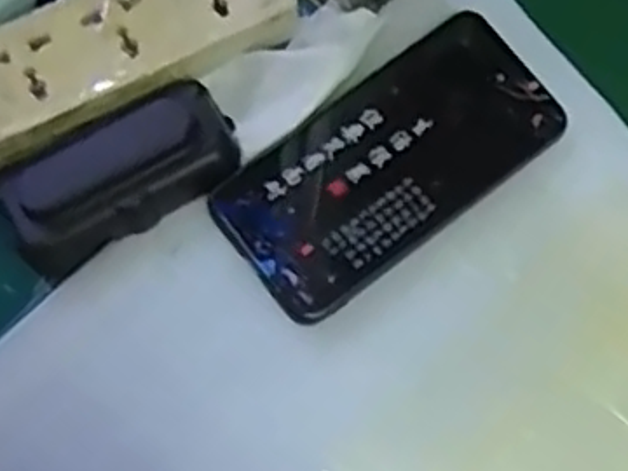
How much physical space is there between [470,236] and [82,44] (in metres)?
0.192

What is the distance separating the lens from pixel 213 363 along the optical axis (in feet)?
1.453

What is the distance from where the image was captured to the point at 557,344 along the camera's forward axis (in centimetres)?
44.6

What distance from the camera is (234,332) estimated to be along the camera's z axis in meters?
0.445

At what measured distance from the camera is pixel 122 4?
1.522 ft

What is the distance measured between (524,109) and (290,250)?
12.4 centimetres

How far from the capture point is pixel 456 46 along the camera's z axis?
472 millimetres

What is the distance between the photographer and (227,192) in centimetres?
45.5

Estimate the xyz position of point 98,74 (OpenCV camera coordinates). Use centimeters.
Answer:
(-9.5, -7.1, 45.4)

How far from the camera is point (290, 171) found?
455 millimetres

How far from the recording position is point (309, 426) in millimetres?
432

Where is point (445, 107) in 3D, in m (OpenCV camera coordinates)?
(0.059, -0.057, 0.462)

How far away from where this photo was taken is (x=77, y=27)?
1.520ft

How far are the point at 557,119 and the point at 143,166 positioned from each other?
187mm

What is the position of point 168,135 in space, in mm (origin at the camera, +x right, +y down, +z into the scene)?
(-63, -43, 446)

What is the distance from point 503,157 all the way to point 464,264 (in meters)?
0.052

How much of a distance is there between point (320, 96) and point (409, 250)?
0.082 meters

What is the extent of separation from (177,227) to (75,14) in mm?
107
